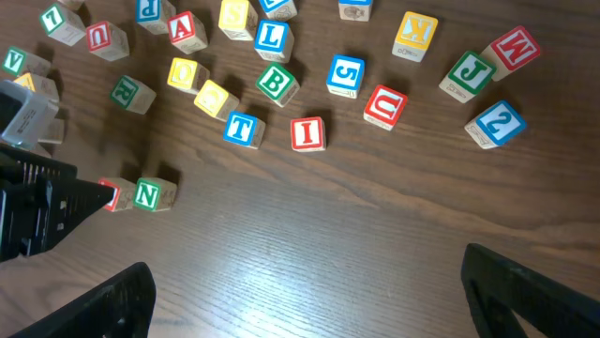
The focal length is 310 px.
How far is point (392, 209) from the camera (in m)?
0.301
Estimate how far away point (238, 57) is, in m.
0.339
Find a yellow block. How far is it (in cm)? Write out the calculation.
Location: (419, 24)
Edges: (400, 25), (433, 35)
Size in the image = sqrt((433 - 400)^2 + (35 - 25)^2) = 34 px
Physical size ≈ 3.0 cm
Distance = focal length * physical size / size in the image = 310 * 3.0 / 34 = 27.4 cm
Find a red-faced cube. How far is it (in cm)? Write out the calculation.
Location: (309, 141)
Edges: (307, 117), (309, 151)
Size in the image = sqrt((309 - 307)^2 + (151 - 117)^2) = 34 px
Physical size ≈ 3.2 cm
Distance = focal length * physical size / size in the image = 310 * 3.2 / 34 = 29.2 cm
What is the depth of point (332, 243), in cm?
31.1
